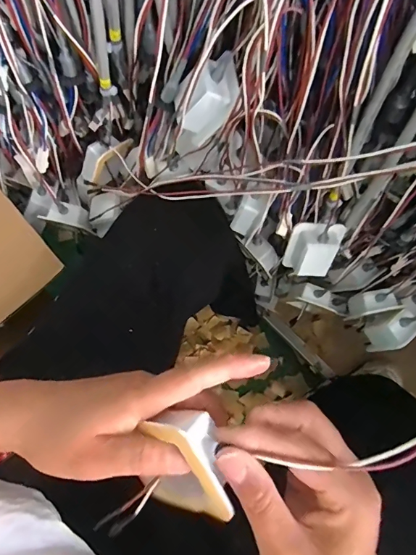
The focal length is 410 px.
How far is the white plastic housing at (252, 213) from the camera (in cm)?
47.4
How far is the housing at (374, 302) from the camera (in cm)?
53.8
